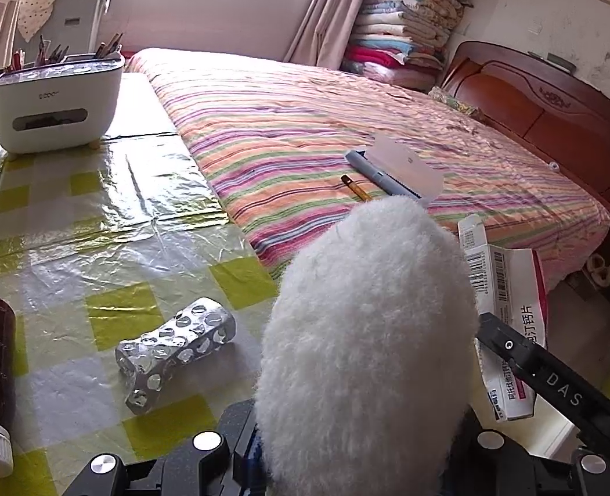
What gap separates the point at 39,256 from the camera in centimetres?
26.2

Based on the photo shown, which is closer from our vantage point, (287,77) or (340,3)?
(287,77)

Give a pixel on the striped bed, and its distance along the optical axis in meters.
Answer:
(345, 139), 0.676 meters

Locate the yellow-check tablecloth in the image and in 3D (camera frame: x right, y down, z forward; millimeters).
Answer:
(54,232), at (-249, -23, 291)

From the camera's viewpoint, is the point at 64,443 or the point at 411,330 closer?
the point at 411,330

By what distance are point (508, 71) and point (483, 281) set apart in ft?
8.092

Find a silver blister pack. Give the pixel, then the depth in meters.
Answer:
[176, 348], 0.211 meters

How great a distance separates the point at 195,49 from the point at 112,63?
2321 mm

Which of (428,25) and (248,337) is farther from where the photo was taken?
(428,25)

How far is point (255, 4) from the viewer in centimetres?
228.2

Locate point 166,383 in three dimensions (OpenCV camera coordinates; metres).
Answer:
(-0.092, 0.085, 0.209)

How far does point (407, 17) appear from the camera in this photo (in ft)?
7.028

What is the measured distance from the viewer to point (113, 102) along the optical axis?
0.425 meters

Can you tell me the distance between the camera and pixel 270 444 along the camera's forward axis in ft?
0.250

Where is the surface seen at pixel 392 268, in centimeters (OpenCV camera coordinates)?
(2.0, 0.5, 7.9)

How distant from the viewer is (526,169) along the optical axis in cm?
126.0

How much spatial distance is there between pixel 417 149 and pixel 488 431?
80.9 cm

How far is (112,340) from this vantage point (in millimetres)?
222

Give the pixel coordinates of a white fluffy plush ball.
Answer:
[368, 359]

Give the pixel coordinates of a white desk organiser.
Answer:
(57, 104)

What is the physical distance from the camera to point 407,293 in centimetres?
7.5

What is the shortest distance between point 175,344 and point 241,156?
360 mm
